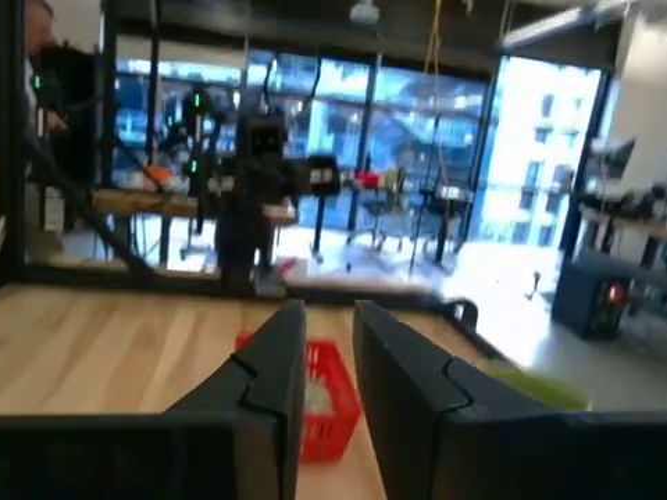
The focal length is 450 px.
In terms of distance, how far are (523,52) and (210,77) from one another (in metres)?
2.768

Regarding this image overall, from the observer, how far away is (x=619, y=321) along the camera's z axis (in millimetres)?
3344

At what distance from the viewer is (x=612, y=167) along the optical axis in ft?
12.943

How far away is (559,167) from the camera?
442.1 centimetres

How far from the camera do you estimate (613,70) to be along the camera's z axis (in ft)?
13.691

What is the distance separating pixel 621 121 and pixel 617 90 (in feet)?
0.911

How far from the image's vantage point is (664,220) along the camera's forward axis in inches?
134.05

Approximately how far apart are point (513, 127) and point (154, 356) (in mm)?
4397

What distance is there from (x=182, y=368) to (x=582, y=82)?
478.6 cm

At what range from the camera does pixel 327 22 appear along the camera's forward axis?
3.821 meters

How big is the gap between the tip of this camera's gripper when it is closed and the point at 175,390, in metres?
0.415

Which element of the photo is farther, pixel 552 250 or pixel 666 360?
pixel 552 250

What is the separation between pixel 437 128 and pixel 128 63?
105.49 inches

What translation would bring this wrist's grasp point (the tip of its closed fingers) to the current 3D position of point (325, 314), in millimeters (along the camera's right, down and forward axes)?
(-16, 89, 646)

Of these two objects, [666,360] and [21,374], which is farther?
[666,360]

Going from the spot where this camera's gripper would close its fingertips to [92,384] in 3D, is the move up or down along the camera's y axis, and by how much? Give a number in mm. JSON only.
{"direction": "down", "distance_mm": 122}

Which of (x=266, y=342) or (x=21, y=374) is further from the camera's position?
(x=21, y=374)

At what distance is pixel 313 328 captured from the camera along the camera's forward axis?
2.252 ft

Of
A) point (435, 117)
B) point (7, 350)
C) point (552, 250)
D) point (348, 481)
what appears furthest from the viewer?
point (552, 250)

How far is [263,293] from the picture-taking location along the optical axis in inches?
29.96

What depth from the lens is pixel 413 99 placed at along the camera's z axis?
4.122 metres

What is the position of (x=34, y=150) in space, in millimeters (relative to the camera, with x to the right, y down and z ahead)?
(-453, -150, 647)

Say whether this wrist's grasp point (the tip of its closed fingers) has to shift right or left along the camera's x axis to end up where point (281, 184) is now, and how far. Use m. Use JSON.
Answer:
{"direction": "left", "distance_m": 0.070}

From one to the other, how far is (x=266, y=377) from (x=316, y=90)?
162.66 inches

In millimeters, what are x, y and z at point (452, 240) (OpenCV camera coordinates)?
(1129, -87, 4476)

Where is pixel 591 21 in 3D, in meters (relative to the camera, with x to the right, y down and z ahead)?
(2.193, -1.954, 4.035)

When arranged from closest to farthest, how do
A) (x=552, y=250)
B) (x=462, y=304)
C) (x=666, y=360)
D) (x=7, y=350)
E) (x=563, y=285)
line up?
1. (x=7, y=350)
2. (x=462, y=304)
3. (x=666, y=360)
4. (x=563, y=285)
5. (x=552, y=250)
